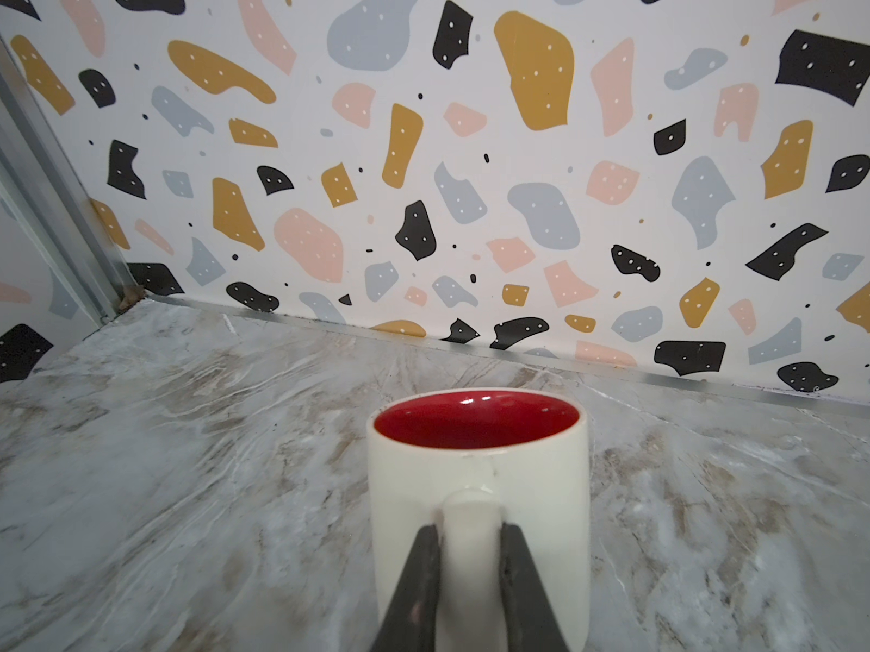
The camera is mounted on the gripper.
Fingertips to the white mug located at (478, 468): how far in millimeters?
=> 20
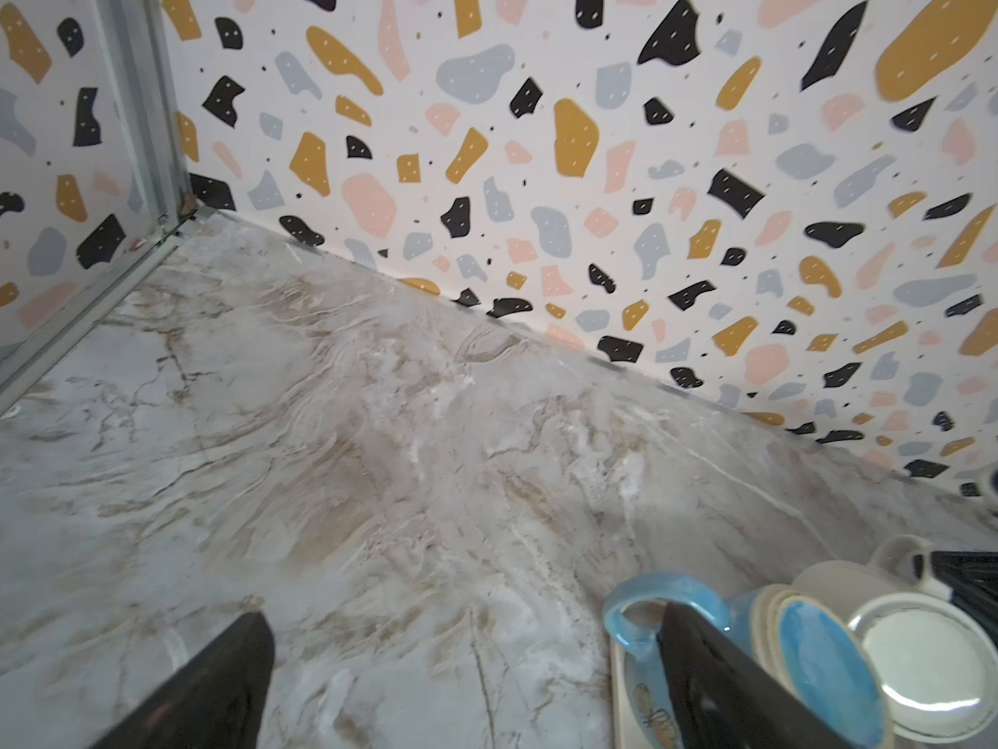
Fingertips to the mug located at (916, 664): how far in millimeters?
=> 329
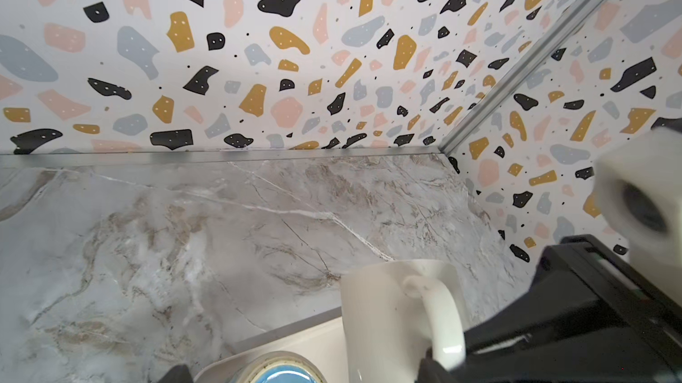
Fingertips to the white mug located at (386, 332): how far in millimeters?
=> 94
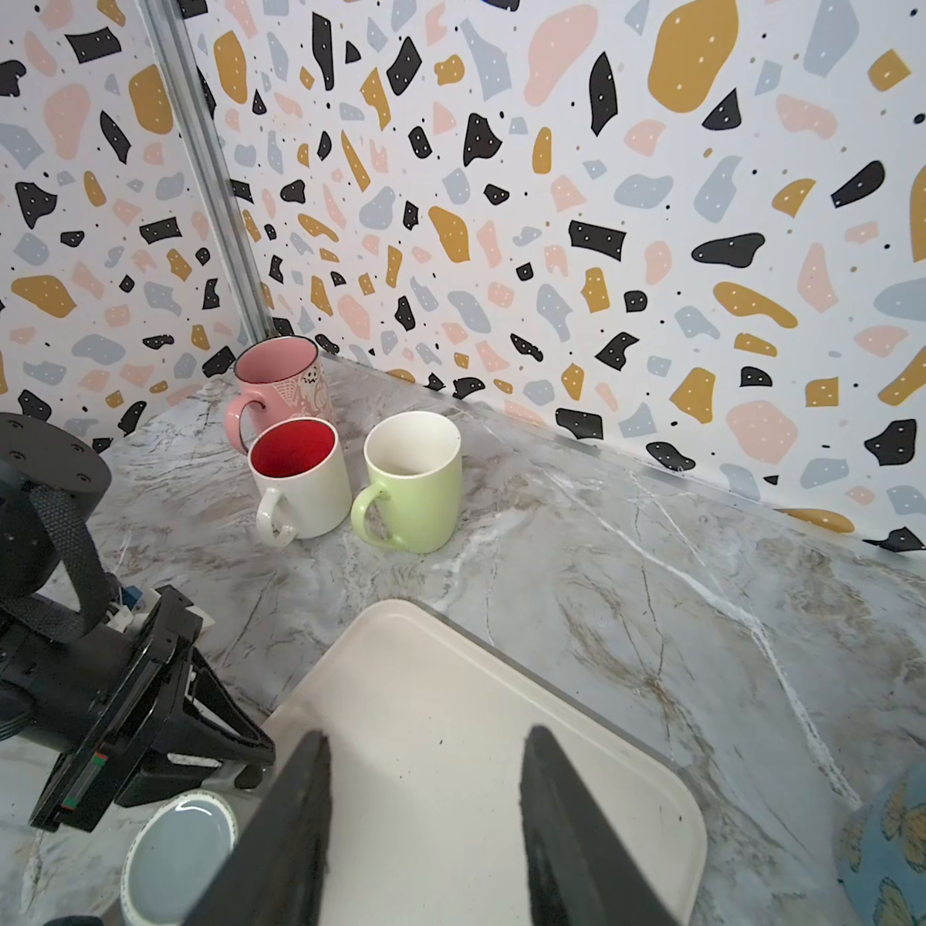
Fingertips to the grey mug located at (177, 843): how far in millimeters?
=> 232
